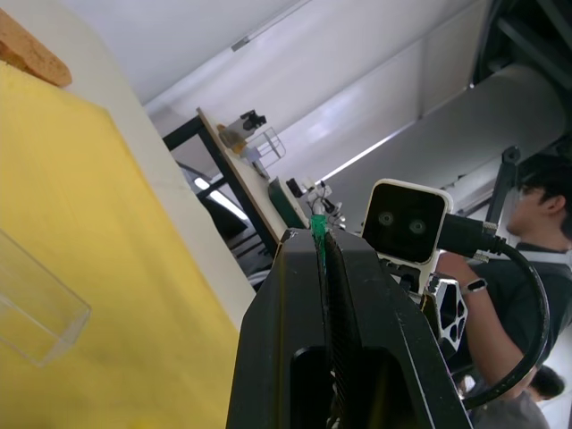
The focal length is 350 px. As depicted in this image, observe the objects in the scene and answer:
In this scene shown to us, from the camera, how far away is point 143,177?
49.1 cm

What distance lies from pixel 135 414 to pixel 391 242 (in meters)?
0.194

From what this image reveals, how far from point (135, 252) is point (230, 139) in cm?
111.0

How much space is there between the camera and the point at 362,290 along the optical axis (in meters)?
0.067

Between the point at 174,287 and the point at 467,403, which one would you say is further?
the point at 174,287

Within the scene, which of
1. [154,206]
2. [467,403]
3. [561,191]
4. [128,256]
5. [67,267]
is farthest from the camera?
[561,191]

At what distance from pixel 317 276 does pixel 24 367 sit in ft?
0.608

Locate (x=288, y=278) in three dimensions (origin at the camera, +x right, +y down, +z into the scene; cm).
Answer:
(0.0, 1.2, 6.9)

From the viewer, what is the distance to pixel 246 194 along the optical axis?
1.299 meters

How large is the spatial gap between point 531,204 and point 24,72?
43.53 inches

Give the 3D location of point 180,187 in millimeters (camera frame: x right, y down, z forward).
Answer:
(-203, -56, 675)

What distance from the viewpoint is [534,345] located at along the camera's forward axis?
17.7 cm

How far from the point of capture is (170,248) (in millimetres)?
432

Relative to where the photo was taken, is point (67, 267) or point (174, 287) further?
point (174, 287)

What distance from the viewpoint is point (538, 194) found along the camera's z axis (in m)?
0.931

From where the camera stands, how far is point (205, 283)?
467 mm

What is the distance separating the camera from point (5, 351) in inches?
6.80

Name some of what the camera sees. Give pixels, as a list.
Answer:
- clear cover [36, 313]
